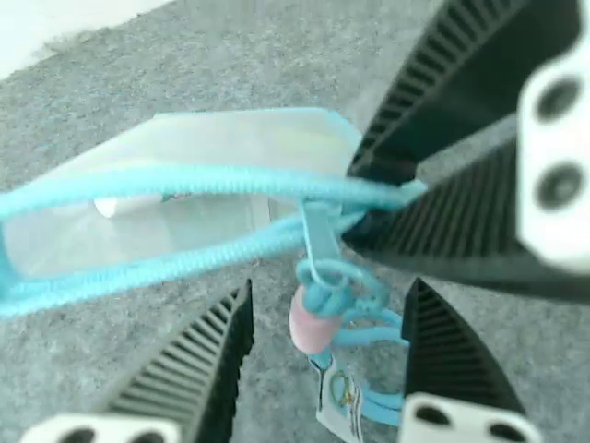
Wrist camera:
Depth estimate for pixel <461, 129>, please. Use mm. 107
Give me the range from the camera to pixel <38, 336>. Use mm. 213
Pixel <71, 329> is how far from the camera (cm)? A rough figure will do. 21
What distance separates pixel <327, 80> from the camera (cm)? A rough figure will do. 27
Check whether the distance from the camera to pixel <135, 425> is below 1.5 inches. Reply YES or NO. NO
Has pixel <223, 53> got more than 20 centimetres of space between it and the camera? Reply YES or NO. YES
